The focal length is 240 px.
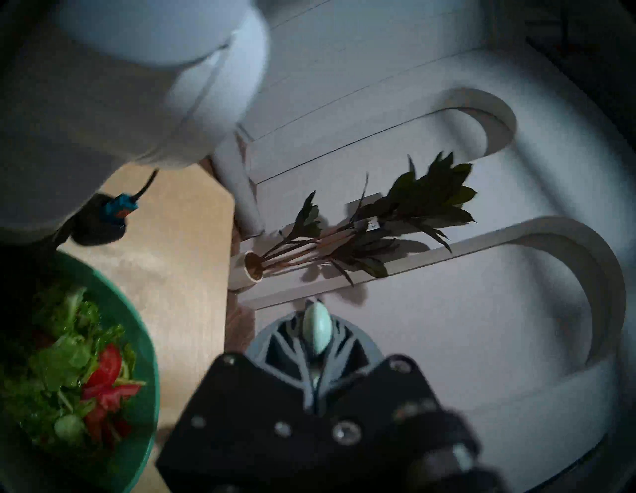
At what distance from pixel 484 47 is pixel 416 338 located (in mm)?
2573

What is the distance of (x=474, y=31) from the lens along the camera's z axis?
1610 millimetres

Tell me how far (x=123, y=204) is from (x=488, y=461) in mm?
1395

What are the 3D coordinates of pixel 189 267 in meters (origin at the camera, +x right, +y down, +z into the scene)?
(-0.211, 0.036, 0.397)

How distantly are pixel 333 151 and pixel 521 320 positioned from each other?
1907 mm

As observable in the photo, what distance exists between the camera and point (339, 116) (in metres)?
2.093

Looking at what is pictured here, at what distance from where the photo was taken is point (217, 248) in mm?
476

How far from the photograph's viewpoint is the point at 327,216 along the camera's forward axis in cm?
164.8

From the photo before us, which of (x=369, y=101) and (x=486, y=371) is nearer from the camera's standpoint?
(x=486, y=371)

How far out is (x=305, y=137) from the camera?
215.3cm

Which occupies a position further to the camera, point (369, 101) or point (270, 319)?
point (369, 101)

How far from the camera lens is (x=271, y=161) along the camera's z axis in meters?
2.249

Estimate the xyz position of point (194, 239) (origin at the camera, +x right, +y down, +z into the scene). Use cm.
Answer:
(-21.8, -1.4, 42.6)

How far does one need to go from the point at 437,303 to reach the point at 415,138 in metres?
1.337

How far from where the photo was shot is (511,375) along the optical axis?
1.003m

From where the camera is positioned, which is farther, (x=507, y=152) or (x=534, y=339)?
(x=507, y=152)

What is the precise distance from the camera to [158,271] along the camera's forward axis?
34.1 centimetres

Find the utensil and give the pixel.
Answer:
(316, 335)
